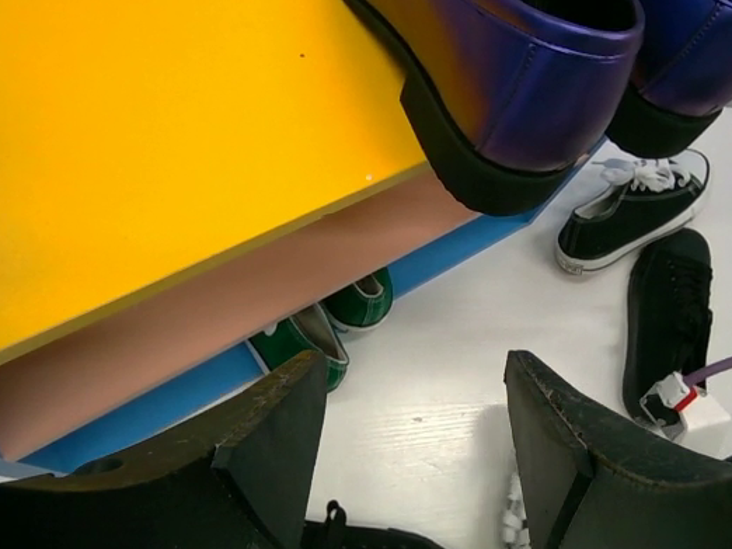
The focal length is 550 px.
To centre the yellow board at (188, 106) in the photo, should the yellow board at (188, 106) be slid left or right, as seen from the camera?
Right

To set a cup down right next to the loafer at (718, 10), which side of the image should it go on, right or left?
Right

